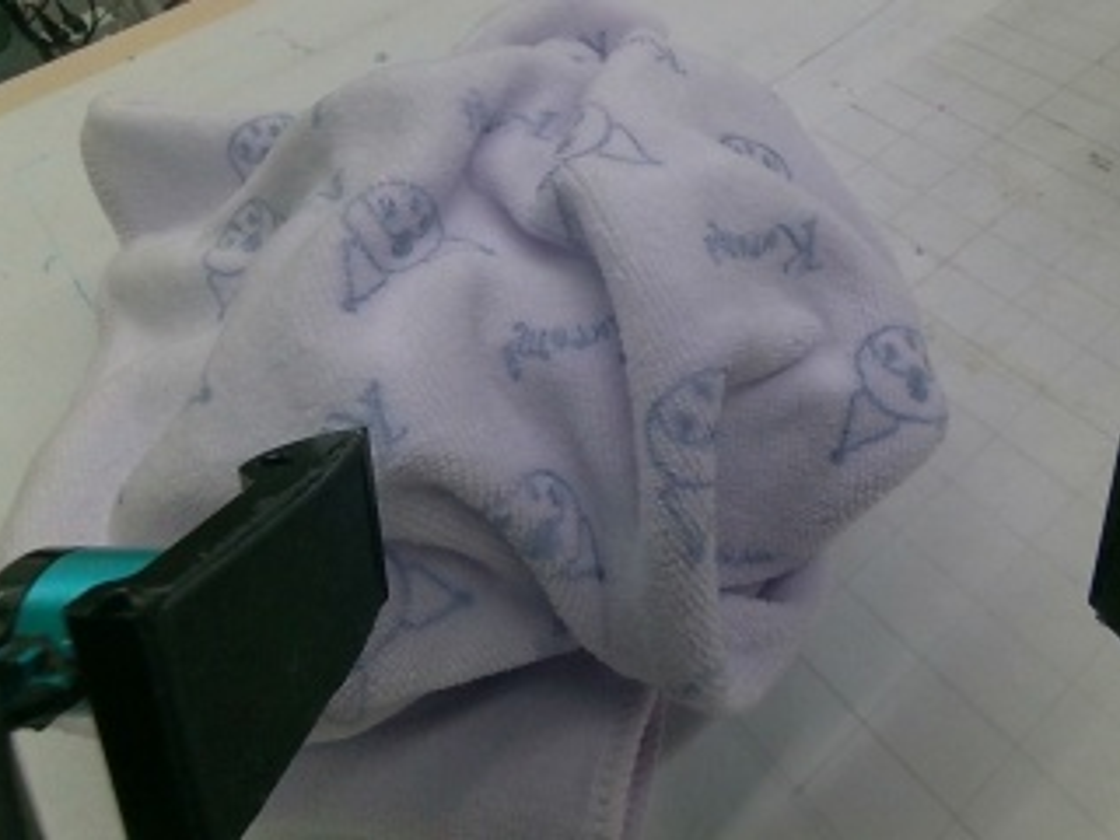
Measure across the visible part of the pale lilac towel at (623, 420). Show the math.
Physical span ≈ 16.5 cm
Opposite edges: (64, 420), (946, 420)
Span in pixels = 946 - 64 = 882 px
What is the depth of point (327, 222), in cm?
12.3
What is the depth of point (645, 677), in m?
0.129
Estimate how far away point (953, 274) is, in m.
0.227
